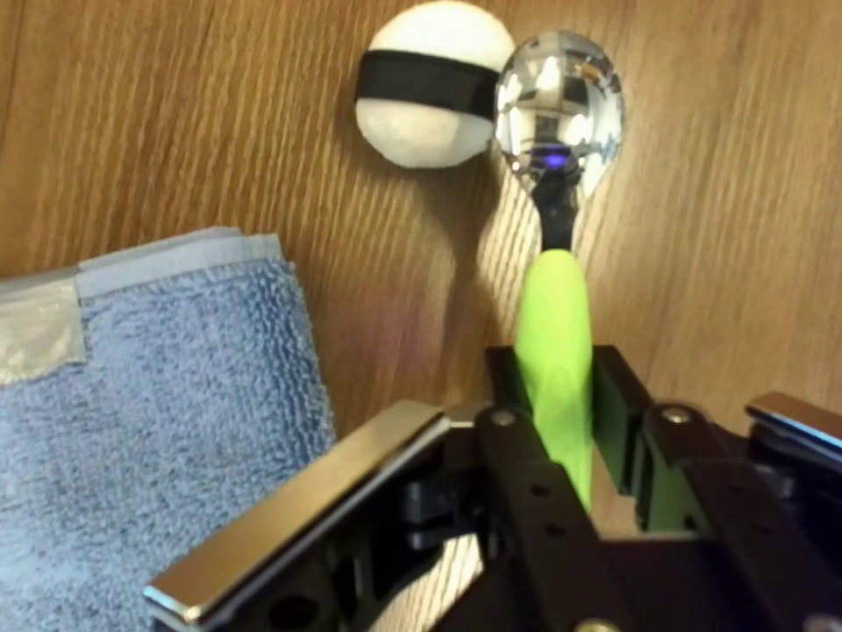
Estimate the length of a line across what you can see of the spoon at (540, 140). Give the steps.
Actual span: about 3.3 cm
Edges: (496, 139), (620, 142)
Span in the image = sqrt((620 - 496)^2 + (142 - 139)^2) = 124 px
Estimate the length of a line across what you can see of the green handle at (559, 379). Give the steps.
Actual span: about 1.6 cm
Edges: (524, 379), (590, 379)
Span in the image = 590 - 524 = 66 px
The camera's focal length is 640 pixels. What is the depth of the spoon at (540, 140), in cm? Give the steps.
Distance = focal length * actual span / span in the image = 640 * 3.3 / 124 = 17.0 cm
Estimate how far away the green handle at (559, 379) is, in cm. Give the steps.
Distance = focal length * actual span / span in the image = 640 * 1.6 / 66 = 15.5 cm
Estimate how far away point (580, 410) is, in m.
0.155
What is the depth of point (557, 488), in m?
0.099
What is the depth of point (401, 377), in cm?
22.0
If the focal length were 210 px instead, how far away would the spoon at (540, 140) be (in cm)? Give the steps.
Distance = focal length * actual span / span in the image = 210 * 3.3 / 124 = 5.6 cm
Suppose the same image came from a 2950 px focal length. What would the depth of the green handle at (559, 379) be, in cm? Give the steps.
Distance = focal length * actual span / span in the image = 2950 * 1.6 / 66 = 71.5 cm
